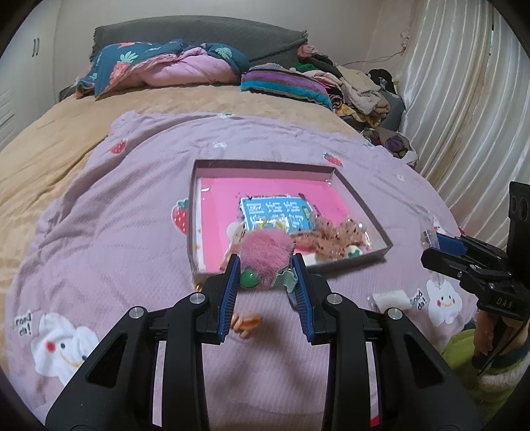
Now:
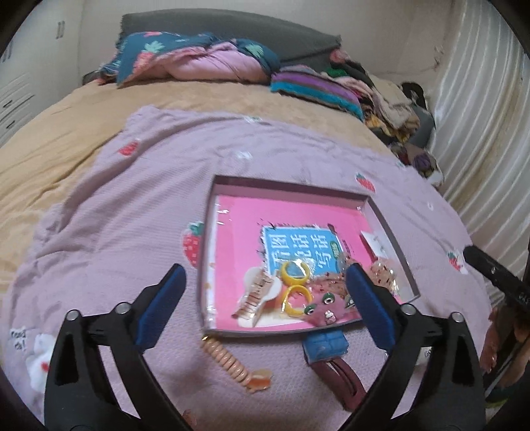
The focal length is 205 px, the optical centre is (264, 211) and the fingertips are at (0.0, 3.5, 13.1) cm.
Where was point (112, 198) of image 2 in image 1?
[108, 187]
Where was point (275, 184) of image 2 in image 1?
[249, 164]
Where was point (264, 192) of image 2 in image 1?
[240, 171]
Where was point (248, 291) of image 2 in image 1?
[231, 248]
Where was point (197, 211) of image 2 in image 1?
[183, 190]
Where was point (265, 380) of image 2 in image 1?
[255, 321]
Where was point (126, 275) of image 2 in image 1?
[125, 247]
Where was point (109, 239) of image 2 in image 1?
[108, 222]
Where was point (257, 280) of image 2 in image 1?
[239, 239]
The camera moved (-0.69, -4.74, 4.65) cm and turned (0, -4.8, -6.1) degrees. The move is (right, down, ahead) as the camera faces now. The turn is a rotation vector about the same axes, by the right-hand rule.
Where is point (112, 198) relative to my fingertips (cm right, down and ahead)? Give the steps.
Match in image 1: (108, 187)
Lens distortion: too large to triangulate
Estimated depth ≈ 24.5 cm
Right of the camera ≈ -22.9 cm
Down from the camera ≈ -2.0 cm
Offset = (right, down, depth) - fingertips = (-22.9, -2.0, 24.5) - (0.0, 3.5, 13.1) = (-22.9, -5.5, 11.4) cm
Would closing now pinch that exact spot? no
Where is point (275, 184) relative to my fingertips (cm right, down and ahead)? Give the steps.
Match in image 1: (249, 164)
Lens distortion: too large to triangulate
Estimated depth ≈ 33.6 cm
Right of the camera = (x - centre x) × depth / focal length = (275 - 264) × 33.6 / 205 = 1.8 cm
Down from the camera = (y - centre y) × depth / focal length = (184 - 211) × 33.6 / 205 = -4.4 cm
Offset = (right, down, depth) - fingertips = (1.8, -4.4, 33.6) - (0.0, 3.5, 13.1) = (1.8, -7.9, 20.5) cm
Would closing now pinch that exact spot? no
